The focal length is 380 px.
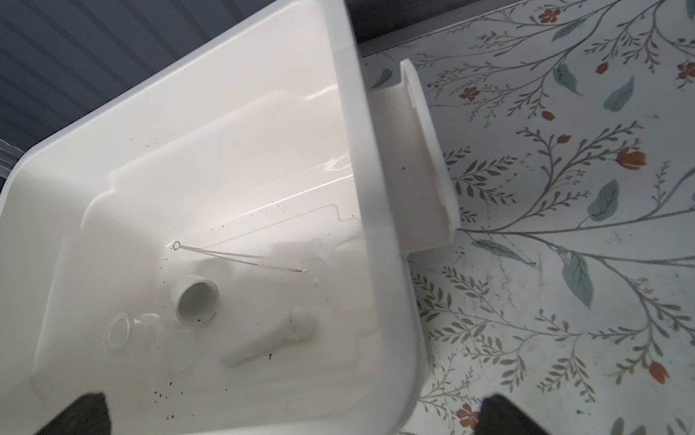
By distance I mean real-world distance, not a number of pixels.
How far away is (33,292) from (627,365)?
42.8cm

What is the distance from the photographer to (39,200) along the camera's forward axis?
0.308 meters

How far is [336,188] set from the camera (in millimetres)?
374

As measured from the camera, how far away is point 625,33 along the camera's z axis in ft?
1.086

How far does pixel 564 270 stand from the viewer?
0.937ft

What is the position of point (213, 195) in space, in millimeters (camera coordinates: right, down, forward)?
(-140, -22, 377)

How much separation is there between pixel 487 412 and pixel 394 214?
0.073m

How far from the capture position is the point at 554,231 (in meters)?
0.297

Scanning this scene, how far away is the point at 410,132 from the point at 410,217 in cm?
4.5

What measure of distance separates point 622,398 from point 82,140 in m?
0.416

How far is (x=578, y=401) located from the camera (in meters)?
0.258

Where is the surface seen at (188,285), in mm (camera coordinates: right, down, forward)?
(-153, 60, 347)

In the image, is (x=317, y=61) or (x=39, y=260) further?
(x=39, y=260)

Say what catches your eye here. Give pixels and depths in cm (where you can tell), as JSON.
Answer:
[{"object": "small white mortar", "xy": [196, 301], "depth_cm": 35.5}, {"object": "thin wire brush", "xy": [234, 257]}, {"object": "stubby white pestle", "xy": [269, 338], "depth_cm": 34.5}, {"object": "clear glass dish", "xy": [152, 342]}]

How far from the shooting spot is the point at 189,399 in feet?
1.153

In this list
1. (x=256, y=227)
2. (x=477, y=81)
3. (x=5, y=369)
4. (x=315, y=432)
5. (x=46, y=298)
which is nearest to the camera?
(x=315, y=432)

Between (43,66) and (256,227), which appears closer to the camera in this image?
(256,227)

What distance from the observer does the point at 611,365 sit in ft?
0.850
